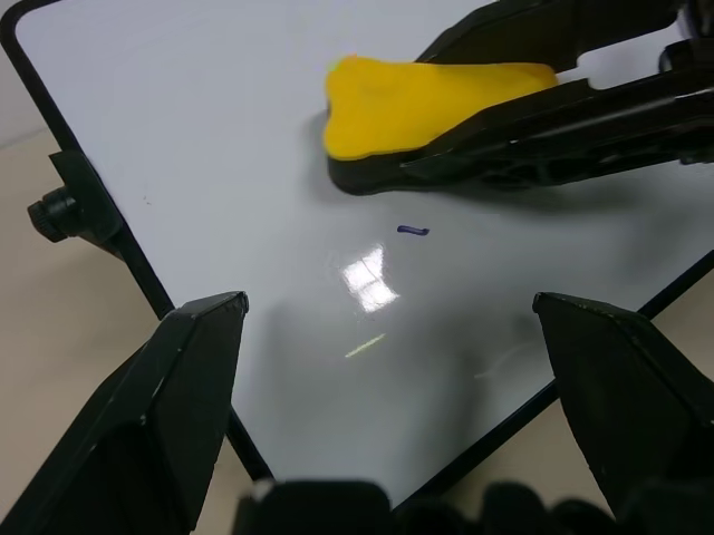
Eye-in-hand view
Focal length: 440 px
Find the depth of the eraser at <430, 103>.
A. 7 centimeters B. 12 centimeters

B. 12 centimeters

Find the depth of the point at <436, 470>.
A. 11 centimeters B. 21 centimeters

A. 11 centimeters

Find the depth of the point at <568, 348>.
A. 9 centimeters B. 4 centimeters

A. 9 centimeters

